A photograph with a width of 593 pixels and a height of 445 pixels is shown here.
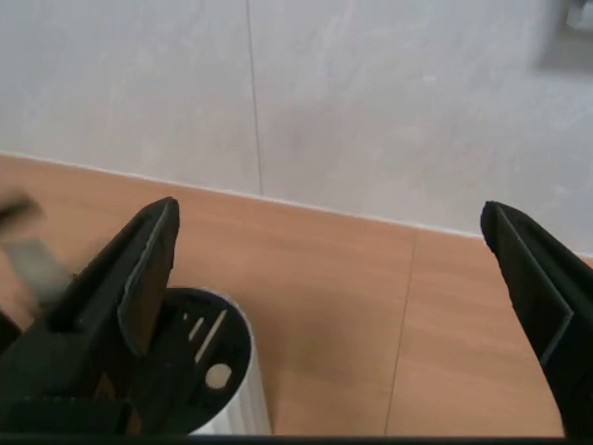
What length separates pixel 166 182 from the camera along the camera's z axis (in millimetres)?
903

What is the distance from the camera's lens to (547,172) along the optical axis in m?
0.630

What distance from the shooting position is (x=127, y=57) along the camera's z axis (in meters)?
0.746

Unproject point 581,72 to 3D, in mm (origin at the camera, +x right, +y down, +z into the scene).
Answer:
(387, -205, 538)

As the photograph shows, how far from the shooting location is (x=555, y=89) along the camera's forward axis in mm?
560

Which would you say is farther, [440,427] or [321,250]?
[321,250]

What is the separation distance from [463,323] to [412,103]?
34.8 centimetres

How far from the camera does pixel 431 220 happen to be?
74.7 cm

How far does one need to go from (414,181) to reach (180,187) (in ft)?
1.632

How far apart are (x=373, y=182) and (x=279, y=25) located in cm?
30.7

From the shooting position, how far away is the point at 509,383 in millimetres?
519

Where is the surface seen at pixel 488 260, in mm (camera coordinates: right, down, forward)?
(339, 67, 705)

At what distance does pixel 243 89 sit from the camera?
2.329 ft

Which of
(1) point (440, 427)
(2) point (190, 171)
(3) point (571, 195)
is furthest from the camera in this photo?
(2) point (190, 171)

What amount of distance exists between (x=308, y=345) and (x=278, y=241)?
242 millimetres

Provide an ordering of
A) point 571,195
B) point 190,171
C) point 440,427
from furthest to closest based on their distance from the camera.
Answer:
point 190,171 > point 571,195 > point 440,427

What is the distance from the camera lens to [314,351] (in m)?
0.570

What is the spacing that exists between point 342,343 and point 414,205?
0.983 ft

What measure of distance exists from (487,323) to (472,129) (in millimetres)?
299

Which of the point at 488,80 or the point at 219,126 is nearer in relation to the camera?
the point at 488,80

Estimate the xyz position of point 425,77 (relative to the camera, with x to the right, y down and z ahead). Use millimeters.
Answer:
(195, -219, 604)

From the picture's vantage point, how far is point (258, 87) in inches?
27.49
